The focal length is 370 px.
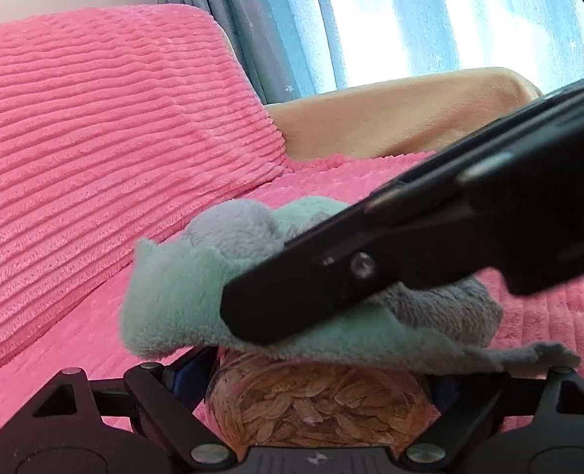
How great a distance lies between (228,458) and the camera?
59 millimetres

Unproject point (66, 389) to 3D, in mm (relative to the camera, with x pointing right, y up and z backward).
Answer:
(-65, -40, -83)

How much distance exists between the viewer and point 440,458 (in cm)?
5.4

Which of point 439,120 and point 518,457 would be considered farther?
point 439,120

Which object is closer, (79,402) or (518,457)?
(518,457)

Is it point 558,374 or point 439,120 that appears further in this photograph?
point 439,120

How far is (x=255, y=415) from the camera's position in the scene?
0.10m

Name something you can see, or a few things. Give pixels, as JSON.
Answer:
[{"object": "clear jar", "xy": [318, 406]}, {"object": "pink ribbed cover", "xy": [74, 161]}]

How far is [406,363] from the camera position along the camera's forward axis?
0.09 m

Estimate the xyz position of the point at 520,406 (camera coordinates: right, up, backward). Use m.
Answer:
(0.062, -0.045, -0.079)

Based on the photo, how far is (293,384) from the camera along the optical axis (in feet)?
0.33

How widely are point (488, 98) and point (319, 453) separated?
72.5 cm

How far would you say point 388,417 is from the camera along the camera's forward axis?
9.8 centimetres

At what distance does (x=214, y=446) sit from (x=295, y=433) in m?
0.04

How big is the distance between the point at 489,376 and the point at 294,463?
62 mm

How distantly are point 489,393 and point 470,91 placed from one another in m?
0.70

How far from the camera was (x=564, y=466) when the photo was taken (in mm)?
43

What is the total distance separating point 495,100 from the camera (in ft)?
1.95
